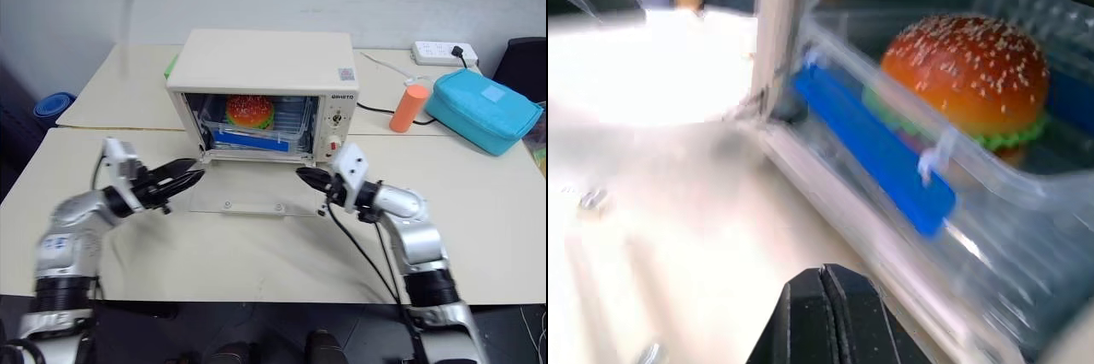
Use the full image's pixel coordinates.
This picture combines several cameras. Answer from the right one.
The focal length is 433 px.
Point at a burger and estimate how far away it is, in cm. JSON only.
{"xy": [965, 70], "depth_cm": 22.4}
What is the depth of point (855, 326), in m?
0.068
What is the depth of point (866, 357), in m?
0.064
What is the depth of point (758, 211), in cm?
27.9
